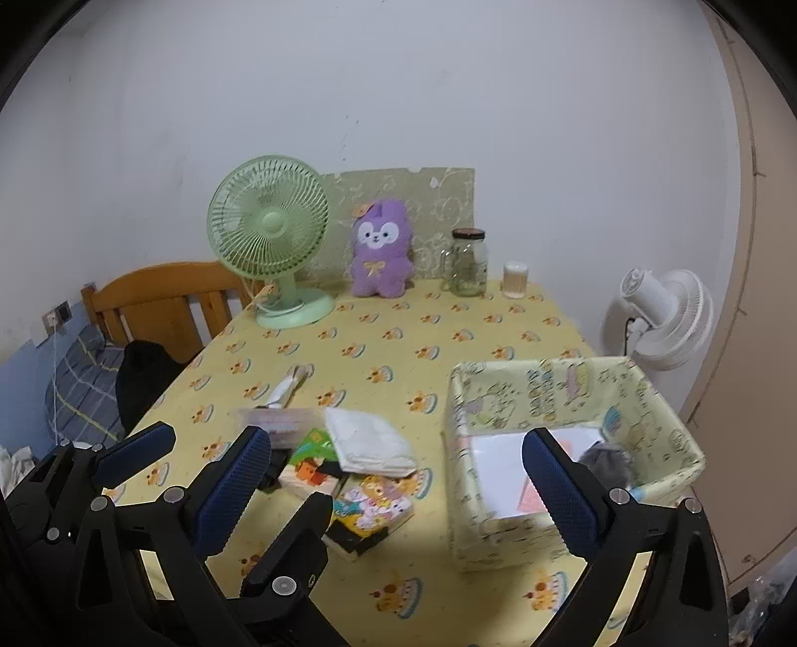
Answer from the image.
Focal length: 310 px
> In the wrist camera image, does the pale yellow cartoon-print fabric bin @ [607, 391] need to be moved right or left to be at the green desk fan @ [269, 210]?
Left
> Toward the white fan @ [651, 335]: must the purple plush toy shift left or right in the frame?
Right
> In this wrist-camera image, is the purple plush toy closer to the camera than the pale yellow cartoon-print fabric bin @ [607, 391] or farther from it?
Farther
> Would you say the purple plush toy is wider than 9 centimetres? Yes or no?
Yes
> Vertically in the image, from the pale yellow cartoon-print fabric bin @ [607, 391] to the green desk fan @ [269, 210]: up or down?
Up
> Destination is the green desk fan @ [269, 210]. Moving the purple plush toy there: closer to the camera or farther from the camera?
Closer
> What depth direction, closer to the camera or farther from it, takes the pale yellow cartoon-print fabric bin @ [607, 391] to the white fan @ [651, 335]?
Farther
